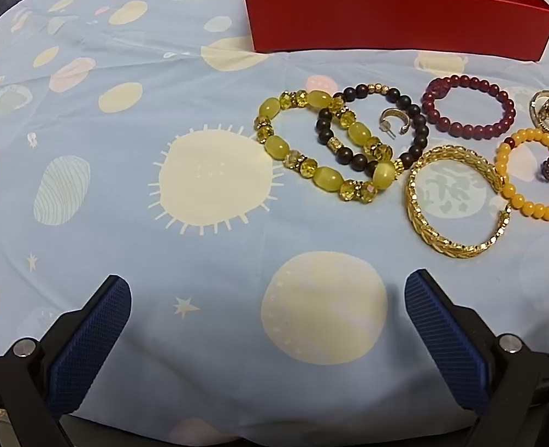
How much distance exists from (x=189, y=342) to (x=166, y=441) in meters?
0.045

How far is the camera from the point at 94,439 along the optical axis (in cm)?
11.1

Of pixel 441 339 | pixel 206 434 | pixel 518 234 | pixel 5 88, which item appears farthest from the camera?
pixel 5 88

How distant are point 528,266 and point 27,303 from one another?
253 millimetres

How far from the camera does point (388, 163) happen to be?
150mm

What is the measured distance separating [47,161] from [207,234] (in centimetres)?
13.1

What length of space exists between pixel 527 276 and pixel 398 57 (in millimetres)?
163

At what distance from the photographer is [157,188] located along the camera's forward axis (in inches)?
6.56

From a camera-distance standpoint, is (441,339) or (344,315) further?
(344,315)

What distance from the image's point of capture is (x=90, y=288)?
0.470 feet

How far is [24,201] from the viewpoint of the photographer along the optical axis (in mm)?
170

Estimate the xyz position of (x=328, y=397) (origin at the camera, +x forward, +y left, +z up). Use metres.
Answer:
(0.116, -0.021, -0.067)

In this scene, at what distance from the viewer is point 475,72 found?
18.9 centimetres

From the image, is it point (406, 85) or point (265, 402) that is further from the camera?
point (406, 85)

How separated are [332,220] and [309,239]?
0.014 metres

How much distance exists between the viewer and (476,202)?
0.483ft

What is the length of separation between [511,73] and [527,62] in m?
0.034

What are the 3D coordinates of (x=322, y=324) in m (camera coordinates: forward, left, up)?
(0.130, -0.019, -0.041)

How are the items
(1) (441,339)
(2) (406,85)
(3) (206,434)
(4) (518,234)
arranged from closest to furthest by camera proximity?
(1) (441,339)
(3) (206,434)
(4) (518,234)
(2) (406,85)

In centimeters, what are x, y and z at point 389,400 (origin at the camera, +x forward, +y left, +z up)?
(11.2, -4.4, -7.0)

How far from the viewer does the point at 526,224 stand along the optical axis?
13.8 cm

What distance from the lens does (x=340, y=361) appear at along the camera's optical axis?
0.400ft
